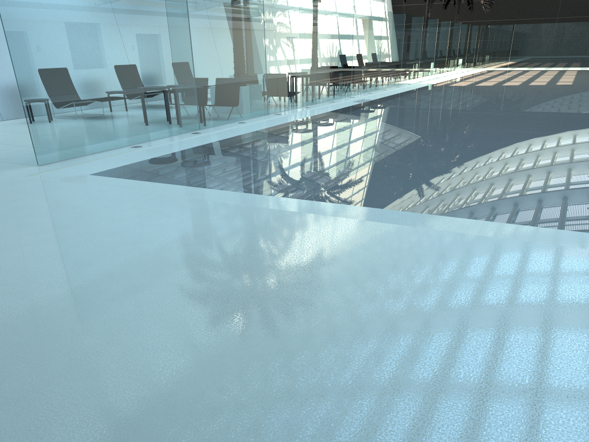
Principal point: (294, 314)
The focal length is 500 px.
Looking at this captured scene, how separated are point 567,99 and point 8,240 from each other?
16.3 m

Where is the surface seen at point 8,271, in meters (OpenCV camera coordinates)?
(-2.17, -0.32, 3.81)

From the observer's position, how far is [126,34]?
8.34 metres

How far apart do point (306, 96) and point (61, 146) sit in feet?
28.0

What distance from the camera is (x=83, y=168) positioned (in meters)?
7.33

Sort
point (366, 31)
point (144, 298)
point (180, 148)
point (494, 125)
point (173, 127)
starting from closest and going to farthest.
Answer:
1. point (144, 298)
2. point (180, 148)
3. point (173, 127)
4. point (494, 125)
5. point (366, 31)

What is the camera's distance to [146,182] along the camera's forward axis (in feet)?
21.4

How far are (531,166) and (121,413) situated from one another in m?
6.69

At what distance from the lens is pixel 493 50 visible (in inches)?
1373

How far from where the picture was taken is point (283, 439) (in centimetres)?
211

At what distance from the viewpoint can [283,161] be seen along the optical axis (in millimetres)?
7602

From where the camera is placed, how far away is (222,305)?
3.23 metres

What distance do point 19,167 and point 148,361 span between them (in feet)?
20.3

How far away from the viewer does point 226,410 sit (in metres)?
2.29

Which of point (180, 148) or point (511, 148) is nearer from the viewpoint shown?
point (511, 148)

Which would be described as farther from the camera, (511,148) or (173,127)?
(173,127)

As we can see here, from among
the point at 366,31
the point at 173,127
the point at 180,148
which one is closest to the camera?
the point at 180,148

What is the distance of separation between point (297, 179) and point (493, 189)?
94.7 inches

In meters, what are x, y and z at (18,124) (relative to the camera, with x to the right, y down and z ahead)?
(-6.59, -4.53, 11.98)

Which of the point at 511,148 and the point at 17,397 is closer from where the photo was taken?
the point at 17,397

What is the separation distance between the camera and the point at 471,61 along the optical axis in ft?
112

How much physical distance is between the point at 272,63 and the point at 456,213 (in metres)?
9.29

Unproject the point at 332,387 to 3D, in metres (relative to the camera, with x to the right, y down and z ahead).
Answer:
(0.18, 0.35, 2.43)
